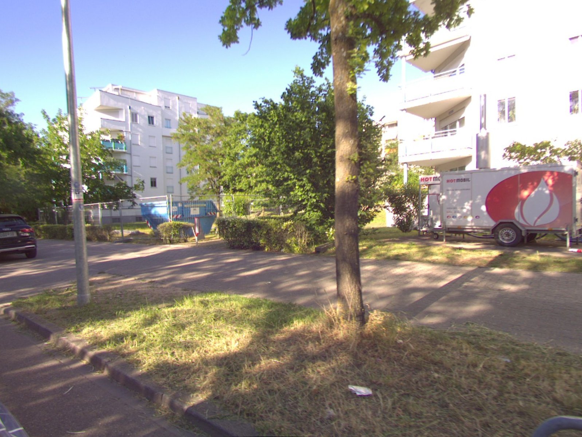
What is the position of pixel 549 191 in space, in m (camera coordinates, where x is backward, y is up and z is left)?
(-9.36, 0.65, -6.42)

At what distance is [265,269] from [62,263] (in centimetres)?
713

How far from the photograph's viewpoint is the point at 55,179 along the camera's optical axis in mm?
27210

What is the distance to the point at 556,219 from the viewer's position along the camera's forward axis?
9.30m

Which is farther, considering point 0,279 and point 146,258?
point 146,258

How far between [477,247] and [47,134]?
1441 inches

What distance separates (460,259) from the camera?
824cm

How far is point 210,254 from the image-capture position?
35.8 feet

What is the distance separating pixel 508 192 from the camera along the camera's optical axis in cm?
995

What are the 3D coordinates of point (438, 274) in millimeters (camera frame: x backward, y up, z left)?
(-6731, -983, -2666)

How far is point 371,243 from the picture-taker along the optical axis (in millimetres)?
11028

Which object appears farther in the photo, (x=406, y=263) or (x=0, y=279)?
(x=0, y=279)

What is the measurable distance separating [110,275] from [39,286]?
1.40m

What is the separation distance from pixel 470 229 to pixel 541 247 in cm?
175

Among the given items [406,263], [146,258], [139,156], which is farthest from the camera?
[139,156]

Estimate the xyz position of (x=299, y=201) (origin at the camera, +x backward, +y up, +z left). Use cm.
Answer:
(-1311, 59, -30)

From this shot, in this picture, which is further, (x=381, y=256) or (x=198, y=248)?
(x=198, y=248)

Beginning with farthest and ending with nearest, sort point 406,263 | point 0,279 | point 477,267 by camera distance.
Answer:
point 0,279
point 406,263
point 477,267

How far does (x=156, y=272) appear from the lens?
28.0 ft

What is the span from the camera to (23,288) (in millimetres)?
7555

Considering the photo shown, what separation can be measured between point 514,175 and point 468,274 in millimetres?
4721

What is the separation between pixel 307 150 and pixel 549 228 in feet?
21.0

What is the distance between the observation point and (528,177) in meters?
9.67
